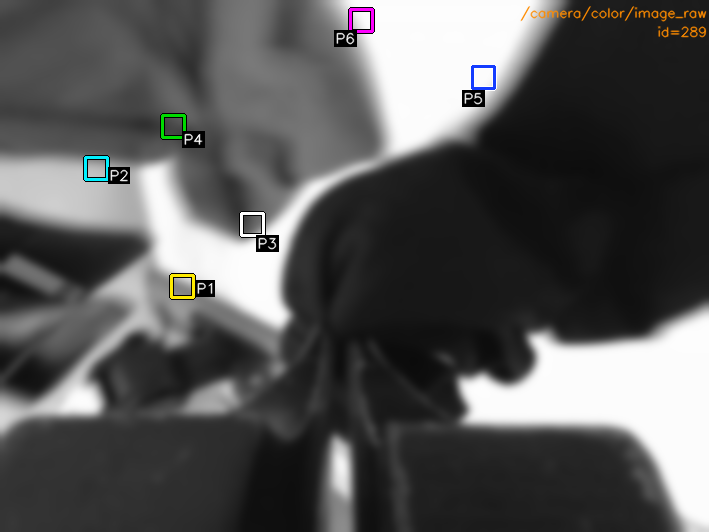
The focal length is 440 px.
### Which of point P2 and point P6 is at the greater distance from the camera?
Point P2

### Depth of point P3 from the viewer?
432 millimetres

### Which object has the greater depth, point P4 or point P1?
Point P1

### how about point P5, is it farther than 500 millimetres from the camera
No

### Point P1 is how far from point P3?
265 millimetres

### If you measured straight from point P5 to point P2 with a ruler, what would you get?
683 millimetres

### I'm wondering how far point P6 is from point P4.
204 millimetres

